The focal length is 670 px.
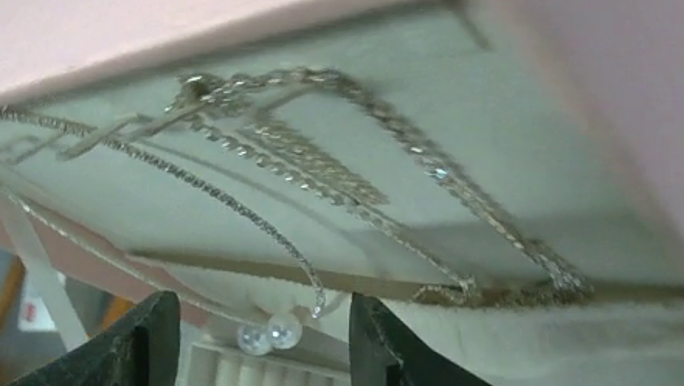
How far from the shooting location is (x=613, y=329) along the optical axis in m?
0.151

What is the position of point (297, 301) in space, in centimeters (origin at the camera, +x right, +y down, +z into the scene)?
(-1.5, 3.5, 21.4)

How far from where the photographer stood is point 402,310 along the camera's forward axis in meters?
0.188

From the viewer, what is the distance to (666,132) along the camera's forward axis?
64 mm

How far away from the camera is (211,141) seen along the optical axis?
0.133 metres

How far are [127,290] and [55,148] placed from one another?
0.117 m

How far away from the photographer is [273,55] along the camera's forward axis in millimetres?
96

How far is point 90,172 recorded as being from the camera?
0.181 metres

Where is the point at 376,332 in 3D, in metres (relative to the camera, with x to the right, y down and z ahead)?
(0.006, 0.024, 0.116)

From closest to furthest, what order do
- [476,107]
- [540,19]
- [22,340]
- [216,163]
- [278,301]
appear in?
[540,19] < [476,107] < [216,163] < [278,301] < [22,340]

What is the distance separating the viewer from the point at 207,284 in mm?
242

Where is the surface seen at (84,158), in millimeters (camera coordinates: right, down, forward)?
(-67, -9, 172)

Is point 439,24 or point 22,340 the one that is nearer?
point 439,24

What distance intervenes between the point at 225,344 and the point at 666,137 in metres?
0.251

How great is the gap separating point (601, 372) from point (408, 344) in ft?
0.279

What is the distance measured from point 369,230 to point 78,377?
8.2 centimetres

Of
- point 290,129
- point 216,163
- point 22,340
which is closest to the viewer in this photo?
point 290,129

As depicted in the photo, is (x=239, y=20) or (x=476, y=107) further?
(x=476, y=107)

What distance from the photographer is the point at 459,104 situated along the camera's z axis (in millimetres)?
95

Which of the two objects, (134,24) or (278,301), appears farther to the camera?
(278,301)

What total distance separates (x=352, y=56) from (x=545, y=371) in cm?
11.9

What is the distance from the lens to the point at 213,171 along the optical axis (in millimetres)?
152

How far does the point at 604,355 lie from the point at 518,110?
0.091 meters
